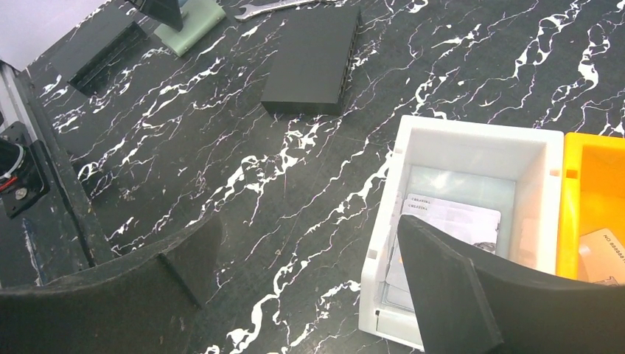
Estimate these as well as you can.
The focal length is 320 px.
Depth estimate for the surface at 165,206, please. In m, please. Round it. 0.41
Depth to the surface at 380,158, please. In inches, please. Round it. 14
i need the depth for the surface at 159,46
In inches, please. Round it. 22
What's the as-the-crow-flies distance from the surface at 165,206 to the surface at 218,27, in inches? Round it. 12
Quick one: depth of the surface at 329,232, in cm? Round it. 34
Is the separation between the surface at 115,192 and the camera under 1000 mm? yes
